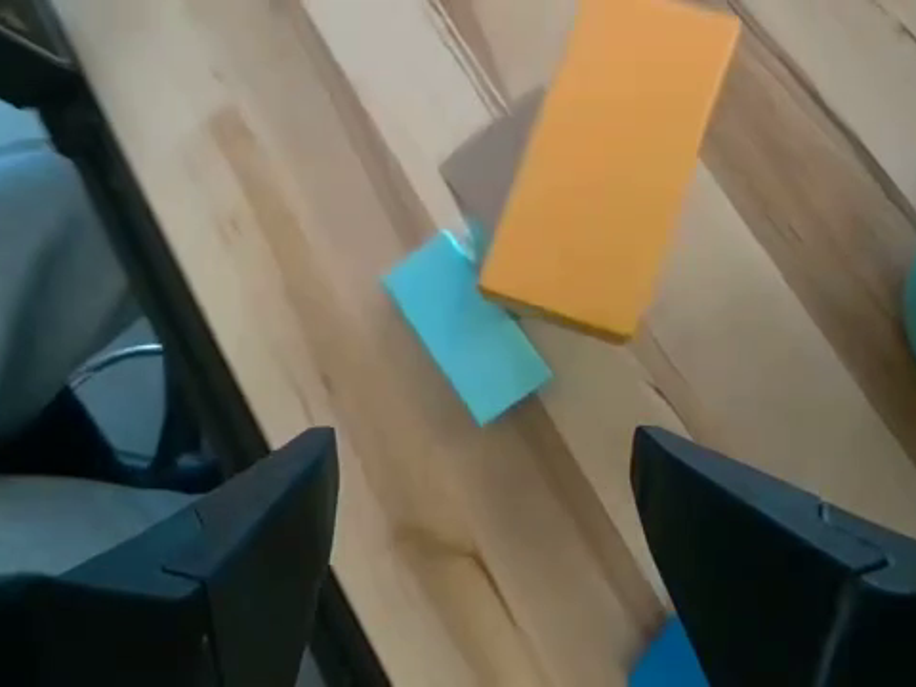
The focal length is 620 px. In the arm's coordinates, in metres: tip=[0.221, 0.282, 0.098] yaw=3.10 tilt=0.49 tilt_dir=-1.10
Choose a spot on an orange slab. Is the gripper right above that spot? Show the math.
Orange slab: pixel (611, 161)
Spot straight below the gripper: (542, 417)
Error right in the picture ~ 0.020 m
Error up in the picture ~ 0.052 m
Picture right, in the arm's axes = (cos(yaw), sin(yaw)) = (cos(3.10), sin(3.10)) = (-0.999, 0.042)
Picture up, in the arm's axes = (-sin(yaw), cos(yaw)) = (-0.042, -0.999)
Move = error right * picture right + error up * picture up = 0.020 * (-0.999, 0.042) + 0.052 * (-0.042, -0.999) = (-0.022, -0.051) m
Target = tip + move = (0.221, 0.282) + (-0.022, -0.051) = (0.199, 0.231) m
Distance to move = sqrt((-0.022)**2 + (-0.051)**2) = 0.056 m
Lined up (within 0.02 m)? 0.056 >= 0.02, so no
